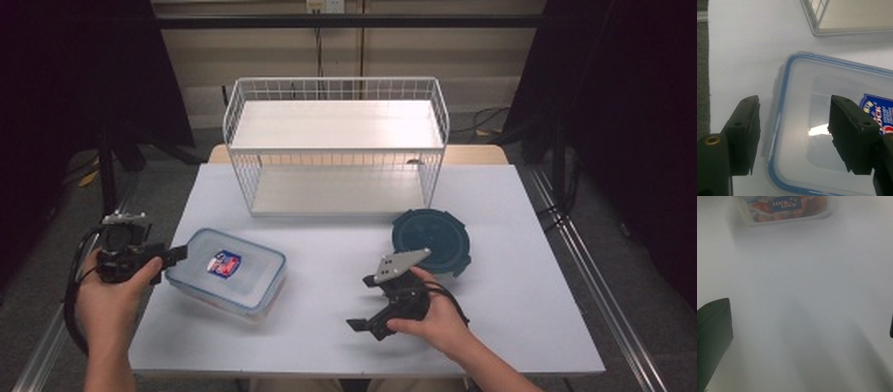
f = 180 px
1. Find the distance between the container at (849, 82) and the camera.
The container at (849, 82) sits about 25.5 centimeters away.
2. Need depth of pixel (810, 37) from the camera.
That's 28.0 centimeters.
3. Pixel (842, 171) vs pixel (884, 11), which is nearer the lens?
Should be pixel (842, 171).
